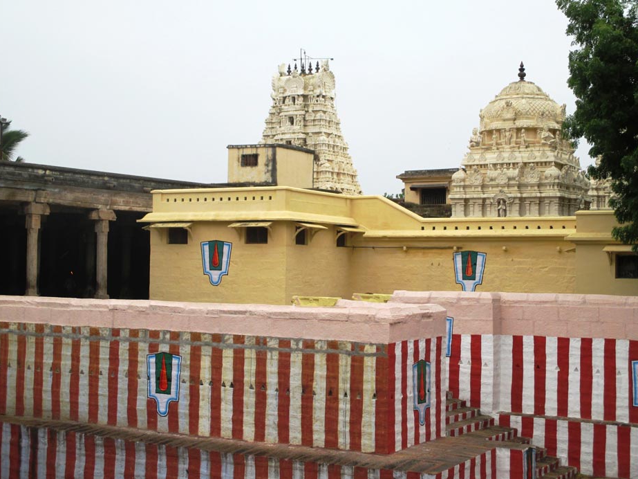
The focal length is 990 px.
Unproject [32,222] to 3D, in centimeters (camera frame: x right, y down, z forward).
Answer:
(-832, -49, 2894)

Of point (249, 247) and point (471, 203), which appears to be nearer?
point (249, 247)

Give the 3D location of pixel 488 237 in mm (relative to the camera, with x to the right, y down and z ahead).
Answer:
(4436, -64, 26061)

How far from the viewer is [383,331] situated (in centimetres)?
1453

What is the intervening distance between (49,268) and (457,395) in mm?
23571

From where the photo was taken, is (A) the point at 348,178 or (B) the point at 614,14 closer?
(B) the point at 614,14

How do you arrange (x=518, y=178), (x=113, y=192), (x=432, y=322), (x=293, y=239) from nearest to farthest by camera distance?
1. (x=432, y=322)
2. (x=293, y=239)
3. (x=113, y=192)
4. (x=518, y=178)

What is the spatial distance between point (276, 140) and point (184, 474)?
169 ft

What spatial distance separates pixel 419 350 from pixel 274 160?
22.9 m

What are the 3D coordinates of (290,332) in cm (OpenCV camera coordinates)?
(-44, 143, 1531)

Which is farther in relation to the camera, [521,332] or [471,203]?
[471,203]

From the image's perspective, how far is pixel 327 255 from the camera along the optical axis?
2706 centimetres

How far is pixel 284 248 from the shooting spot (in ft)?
83.6

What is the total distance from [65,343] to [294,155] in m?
23.1

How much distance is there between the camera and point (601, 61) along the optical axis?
19.5 m

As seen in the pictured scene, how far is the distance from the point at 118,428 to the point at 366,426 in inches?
179

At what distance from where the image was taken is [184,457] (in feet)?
50.8

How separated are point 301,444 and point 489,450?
121 inches

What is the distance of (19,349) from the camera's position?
58.8 ft

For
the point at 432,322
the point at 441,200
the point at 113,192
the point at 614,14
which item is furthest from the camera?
the point at 441,200

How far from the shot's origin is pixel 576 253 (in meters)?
24.4

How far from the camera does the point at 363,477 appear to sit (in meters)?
14.0

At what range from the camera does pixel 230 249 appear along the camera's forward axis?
86.4ft
